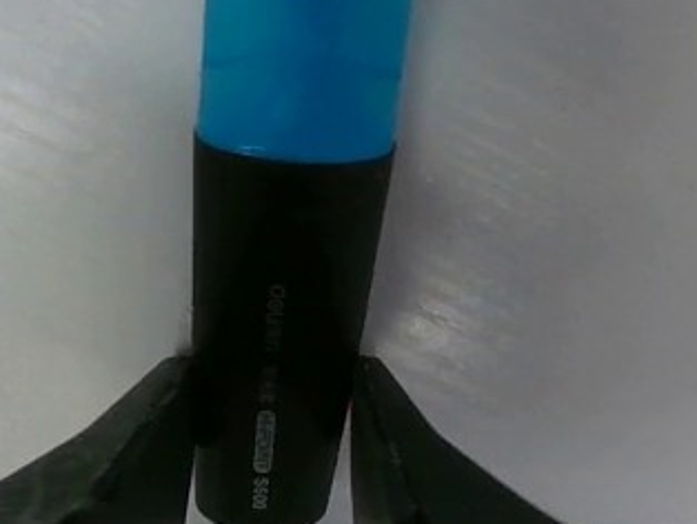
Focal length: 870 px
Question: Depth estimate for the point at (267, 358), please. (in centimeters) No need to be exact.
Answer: 13

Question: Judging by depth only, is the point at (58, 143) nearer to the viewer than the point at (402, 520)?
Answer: no

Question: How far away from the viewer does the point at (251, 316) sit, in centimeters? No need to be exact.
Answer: 13

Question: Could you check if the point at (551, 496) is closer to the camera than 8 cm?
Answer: no

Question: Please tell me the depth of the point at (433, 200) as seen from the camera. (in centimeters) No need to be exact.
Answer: 13

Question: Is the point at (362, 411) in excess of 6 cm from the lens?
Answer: yes

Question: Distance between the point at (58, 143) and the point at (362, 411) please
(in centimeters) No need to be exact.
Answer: 6

